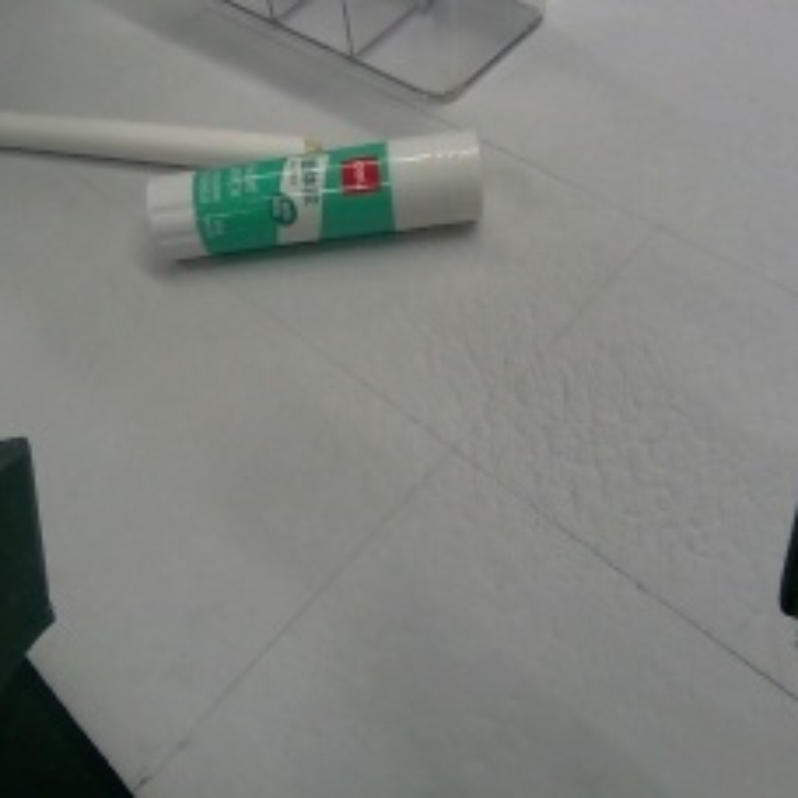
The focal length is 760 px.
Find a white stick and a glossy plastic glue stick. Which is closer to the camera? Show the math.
White stick: at (99, 138), depth ≈ 26.1 cm
Glossy plastic glue stick: at (400, 183), depth ≈ 21.1 cm
Depths: 21.1 < 26.1
Closer to the camera: glossy plastic glue stick
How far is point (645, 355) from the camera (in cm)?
19.8
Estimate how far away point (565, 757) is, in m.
0.16
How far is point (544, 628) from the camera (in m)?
0.17
